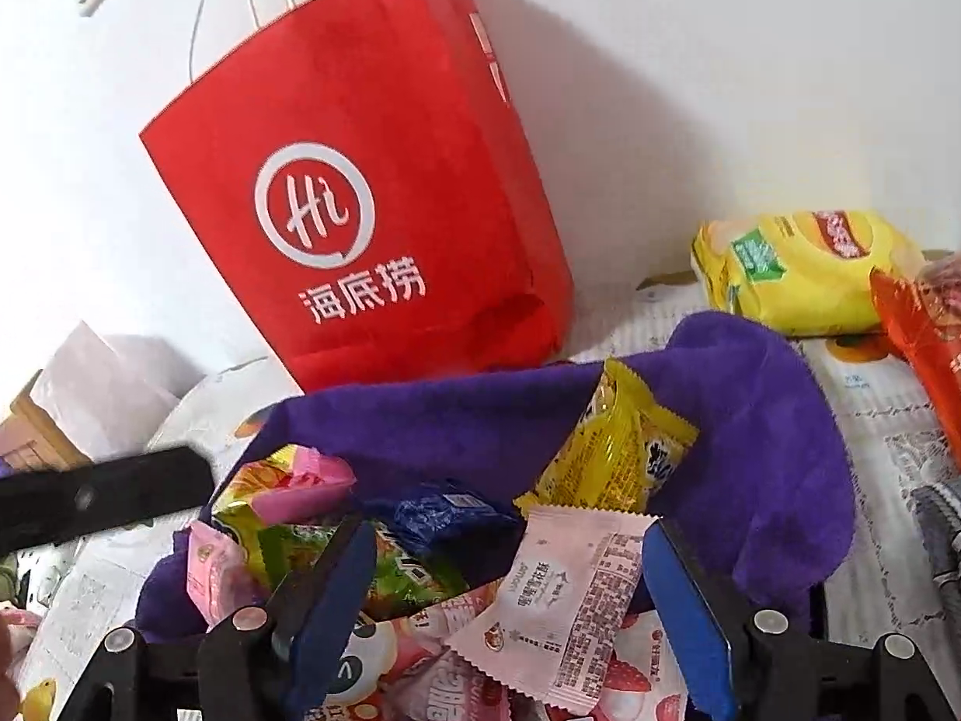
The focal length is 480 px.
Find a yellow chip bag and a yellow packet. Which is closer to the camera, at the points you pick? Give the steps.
Yellow chip bag: at (794, 276), depth ≈ 23.6 cm
Yellow packet: at (615, 447), depth ≈ 17.7 cm
Depths: 17.7 < 23.6
Closer to the camera: yellow packet
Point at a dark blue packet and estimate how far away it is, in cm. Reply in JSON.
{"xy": [444, 510], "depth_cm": 20.2}
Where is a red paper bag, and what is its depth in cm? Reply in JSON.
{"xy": [382, 222], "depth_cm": 25.4}
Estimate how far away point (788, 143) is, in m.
0.27
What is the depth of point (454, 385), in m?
0.27
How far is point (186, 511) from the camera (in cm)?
11.0
